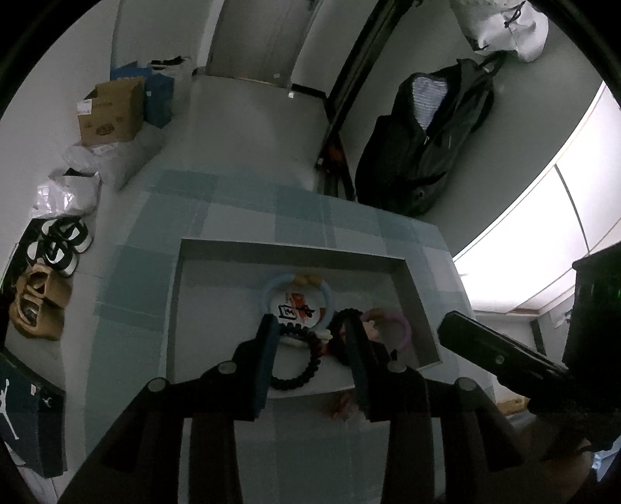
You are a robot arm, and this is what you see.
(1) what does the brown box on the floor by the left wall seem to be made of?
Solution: cardboard, by the look of it
(2) how far away is the shallow grey tray at column 295, row 248 from the camera in this shot
Solution: 16.1 cm.
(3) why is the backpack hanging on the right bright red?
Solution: it isn't red, the backpack hanging there is black or dark grey.
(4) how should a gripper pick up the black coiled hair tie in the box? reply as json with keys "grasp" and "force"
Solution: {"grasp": "pinch one side of the ring from above", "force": "gentle"}
